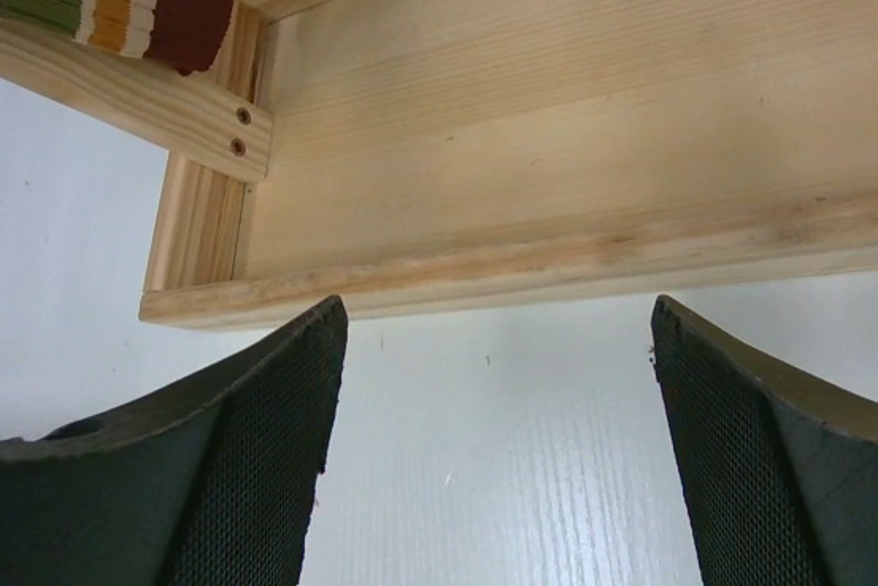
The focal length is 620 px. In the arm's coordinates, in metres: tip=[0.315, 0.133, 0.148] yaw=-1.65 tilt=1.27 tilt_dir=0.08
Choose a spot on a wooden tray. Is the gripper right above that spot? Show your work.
Wooden tray: at (562, 69)
Where the gripper would land: (645, 376)
Error right in the image: about -0.028 m
Error up in the image: about 0.157 m
Image right, in the arm's axes = (cos(yaw), sin(yaw)) = (cos(-1.65), sin(-1.65)) = (-0.079, -0.997)
Image up, in the arm's axes = (-sin(yaw), cos(yaw)) = (0.997, -0.079)
Move = error right * image right + error up * image up = -0.028 * (-0.079, -0.997) + 0.157 * (0.997, -0.079) = (0.159, 0.016) m
New position = tip + move = (0.315, 0.133) + (0.159, 0.016) = (0.474, 0.149) m
Length of the move = sqrt(0.159^2 + 0.016^2) = 0.160 m
Lined up (within 0.02 m)? 0.160 >= 0.02, so no
